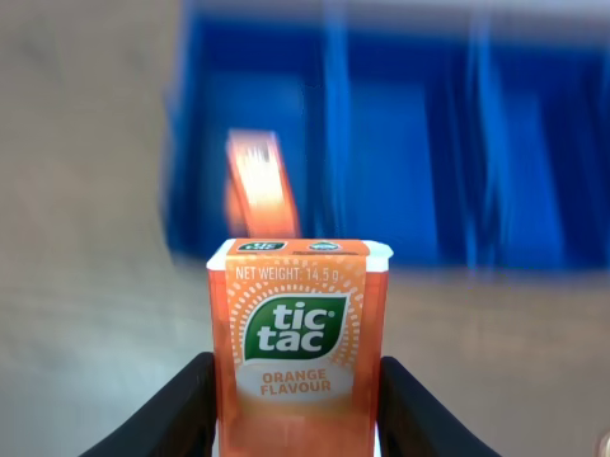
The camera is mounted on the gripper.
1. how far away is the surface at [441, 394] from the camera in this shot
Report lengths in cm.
About 29.4 centimeters.
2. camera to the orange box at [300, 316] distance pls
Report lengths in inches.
Maybe 3.1 inches.
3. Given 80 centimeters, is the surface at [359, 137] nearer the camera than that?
yes
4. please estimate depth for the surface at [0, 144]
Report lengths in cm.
About 30.6 centimeters from the camera.
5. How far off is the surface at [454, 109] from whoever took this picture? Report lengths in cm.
Somewhere near 31.1 centimeters.
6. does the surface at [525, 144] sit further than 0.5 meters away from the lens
no
